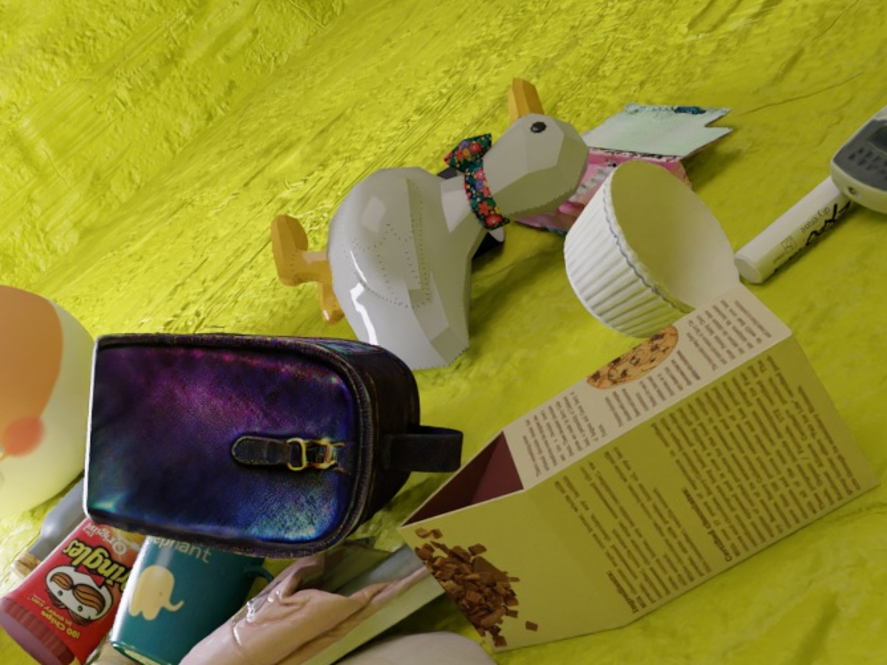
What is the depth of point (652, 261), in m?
0.762
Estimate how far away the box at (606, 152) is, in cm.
104.4
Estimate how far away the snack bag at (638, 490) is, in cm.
61.1
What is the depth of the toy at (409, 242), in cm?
101.1
